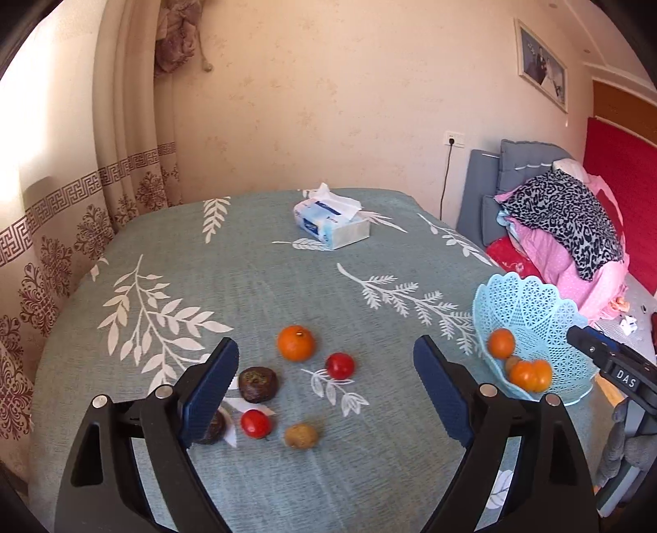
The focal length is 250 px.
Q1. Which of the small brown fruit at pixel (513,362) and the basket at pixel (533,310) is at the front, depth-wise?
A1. the small brown fruit

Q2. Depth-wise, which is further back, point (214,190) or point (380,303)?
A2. point (214,190)

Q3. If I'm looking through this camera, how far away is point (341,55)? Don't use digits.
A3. thirty-five inches

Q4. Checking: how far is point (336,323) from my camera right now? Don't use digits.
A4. twelve inches

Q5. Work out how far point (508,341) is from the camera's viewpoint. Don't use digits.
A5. nine inches

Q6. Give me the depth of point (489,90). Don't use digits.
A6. forty-three inches

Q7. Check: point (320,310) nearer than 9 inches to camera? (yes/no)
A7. no

